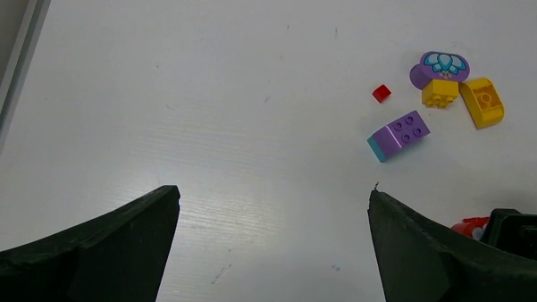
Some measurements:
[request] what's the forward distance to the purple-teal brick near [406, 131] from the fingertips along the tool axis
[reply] 19.0 cm
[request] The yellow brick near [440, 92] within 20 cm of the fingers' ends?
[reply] no
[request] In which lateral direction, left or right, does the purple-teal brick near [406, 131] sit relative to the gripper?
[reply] right
